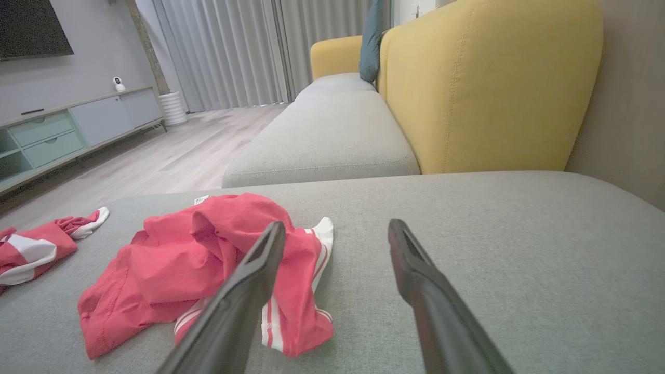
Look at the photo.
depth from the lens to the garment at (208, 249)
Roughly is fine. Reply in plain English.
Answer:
That's 24 centimetres.
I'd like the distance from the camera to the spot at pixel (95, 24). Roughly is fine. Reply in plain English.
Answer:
About 241 centimetres.
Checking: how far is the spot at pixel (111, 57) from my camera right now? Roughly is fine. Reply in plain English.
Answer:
259 centimetres, roughly.
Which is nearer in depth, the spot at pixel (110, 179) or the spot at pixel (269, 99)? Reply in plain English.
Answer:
The spot at pixel (110, 179), it seems.
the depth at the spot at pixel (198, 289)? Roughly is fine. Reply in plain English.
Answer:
Roughly 24 centimetres.
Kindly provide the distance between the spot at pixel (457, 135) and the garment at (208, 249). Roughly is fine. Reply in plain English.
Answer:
I'd say 54 centimetres.
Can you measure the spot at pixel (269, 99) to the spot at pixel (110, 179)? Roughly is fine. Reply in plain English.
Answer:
roughly 246 centimetres
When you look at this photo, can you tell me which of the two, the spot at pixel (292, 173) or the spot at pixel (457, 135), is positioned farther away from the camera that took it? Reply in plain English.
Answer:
The spot at pixel (292, 173) is farther.
